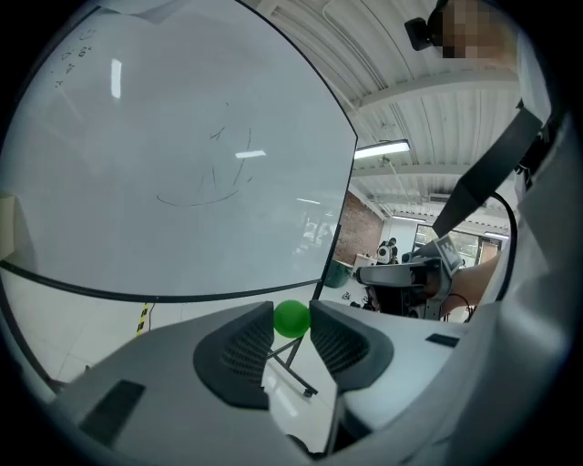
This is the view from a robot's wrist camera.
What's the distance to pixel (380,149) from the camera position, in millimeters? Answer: 1768 mm
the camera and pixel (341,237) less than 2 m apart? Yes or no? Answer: No
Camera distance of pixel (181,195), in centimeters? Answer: 23.2 cm
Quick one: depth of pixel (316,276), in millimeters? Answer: 692 mm
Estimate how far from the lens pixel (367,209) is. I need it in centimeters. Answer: 511.0 cm
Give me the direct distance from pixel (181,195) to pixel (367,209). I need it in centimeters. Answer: 593.6 cm
